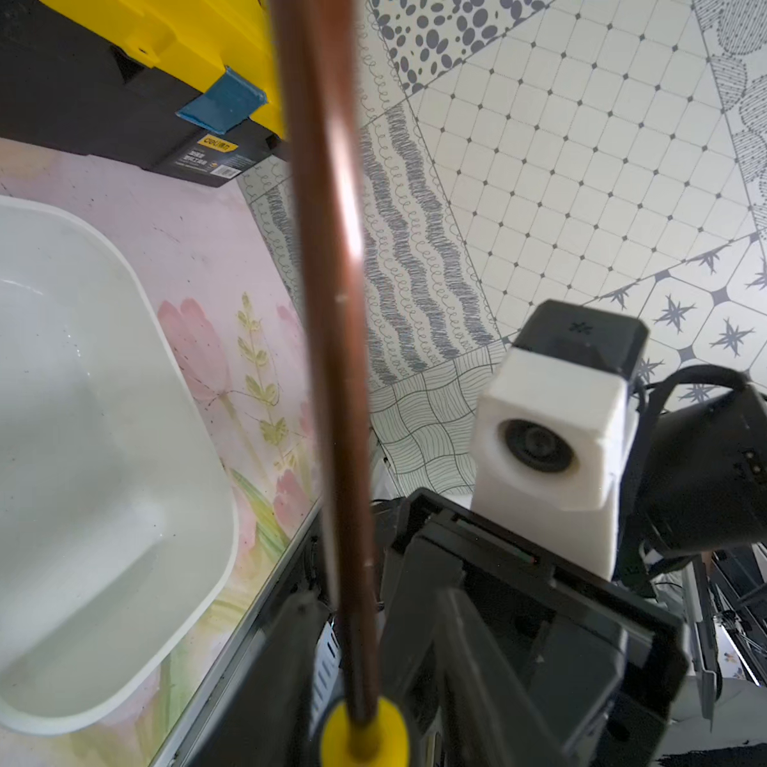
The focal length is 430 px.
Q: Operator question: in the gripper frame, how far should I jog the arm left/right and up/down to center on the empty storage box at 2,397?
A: Left: 0.224 metres / down: 0.040 metres.
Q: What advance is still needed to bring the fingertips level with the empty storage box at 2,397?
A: 0.161 metres.
